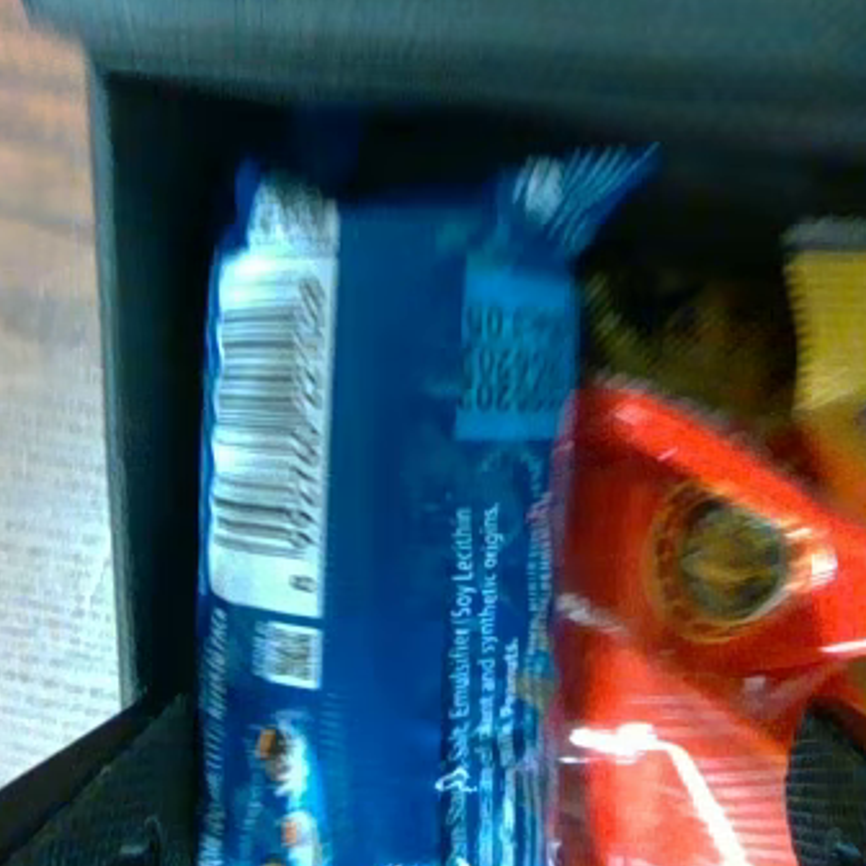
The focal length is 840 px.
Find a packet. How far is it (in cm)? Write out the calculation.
Location: (393, 323)
Endpoints: (203, 518), (550, 530)
Apparent size = √((550 - 203)² + (530 - 518)²) = 347 px
Actual size ≈ 4.1 cm
Depth = focal length × actual size / apparent size = 840 × 4.1 / 347 = 9.9 cm
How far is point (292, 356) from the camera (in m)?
0.097
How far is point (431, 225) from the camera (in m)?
0.098
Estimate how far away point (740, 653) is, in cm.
11.3
